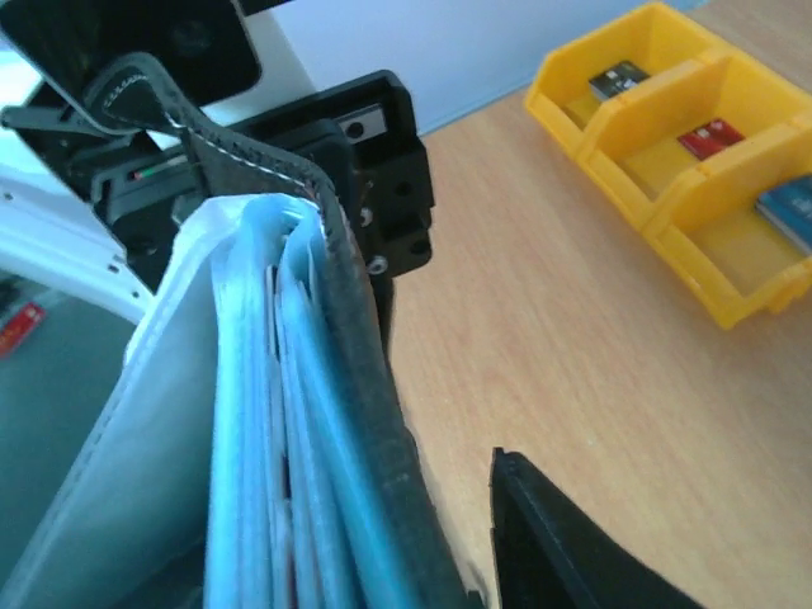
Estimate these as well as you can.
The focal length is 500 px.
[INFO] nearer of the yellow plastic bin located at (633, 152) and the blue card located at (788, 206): the blue card
